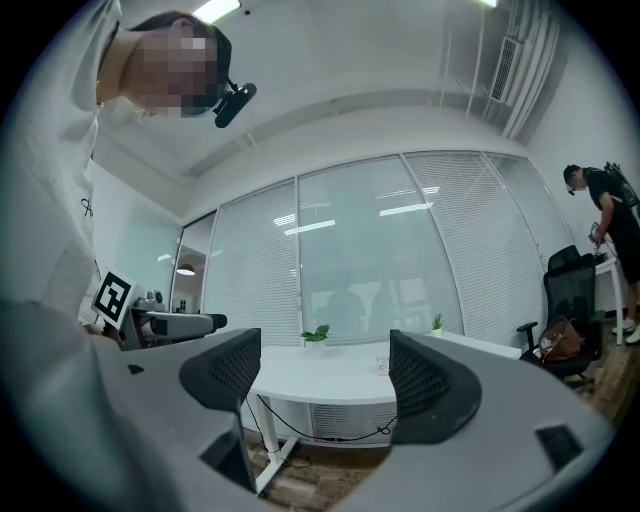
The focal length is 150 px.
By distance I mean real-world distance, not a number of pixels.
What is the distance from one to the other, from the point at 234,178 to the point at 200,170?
46.49 inches

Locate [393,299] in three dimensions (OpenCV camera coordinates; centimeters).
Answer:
(44.7, 26.7, 88.4)

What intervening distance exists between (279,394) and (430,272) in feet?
3.37

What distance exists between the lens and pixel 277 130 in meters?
1.83

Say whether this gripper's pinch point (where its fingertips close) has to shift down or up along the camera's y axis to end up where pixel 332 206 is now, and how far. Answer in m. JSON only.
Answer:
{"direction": "up", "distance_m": 0.468}

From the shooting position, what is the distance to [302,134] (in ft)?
5.50

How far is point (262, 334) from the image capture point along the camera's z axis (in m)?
1.01

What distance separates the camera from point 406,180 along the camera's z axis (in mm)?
1115

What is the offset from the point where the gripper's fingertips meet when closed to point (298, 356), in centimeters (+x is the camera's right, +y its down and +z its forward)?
(-11.7, 46.5, 59.6)

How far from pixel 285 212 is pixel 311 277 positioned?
2.153 ft

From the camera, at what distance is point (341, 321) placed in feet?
3.02

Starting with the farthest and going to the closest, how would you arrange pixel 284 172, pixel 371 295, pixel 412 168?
pixel 284 172 → pixel 412 168 → pixel 371 295

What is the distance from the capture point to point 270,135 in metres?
1.88

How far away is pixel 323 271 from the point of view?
105.3 centimetres

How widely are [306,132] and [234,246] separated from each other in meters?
1.71

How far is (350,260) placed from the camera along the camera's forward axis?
1029mm

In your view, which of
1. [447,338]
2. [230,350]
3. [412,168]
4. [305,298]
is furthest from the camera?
[412,168]

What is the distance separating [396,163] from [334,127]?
101.7 centimetres

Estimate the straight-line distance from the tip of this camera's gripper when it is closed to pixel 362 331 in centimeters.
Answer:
90.7

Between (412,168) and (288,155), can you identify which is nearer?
(412,168)

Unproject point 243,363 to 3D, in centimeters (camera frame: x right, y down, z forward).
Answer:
(-4.4, 6.0, 6.9)

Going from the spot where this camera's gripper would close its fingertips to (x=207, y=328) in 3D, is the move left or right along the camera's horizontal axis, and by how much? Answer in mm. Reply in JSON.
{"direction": "left", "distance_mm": 134}

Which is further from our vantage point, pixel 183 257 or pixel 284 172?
pixel 183 257

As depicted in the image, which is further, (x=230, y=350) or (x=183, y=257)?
(x=183, y=257)

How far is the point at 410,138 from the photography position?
125.0 centimetres

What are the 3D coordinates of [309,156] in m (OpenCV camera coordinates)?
(-0.141, -1.103, 1.480)

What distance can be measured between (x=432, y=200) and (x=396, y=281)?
729 millimetres
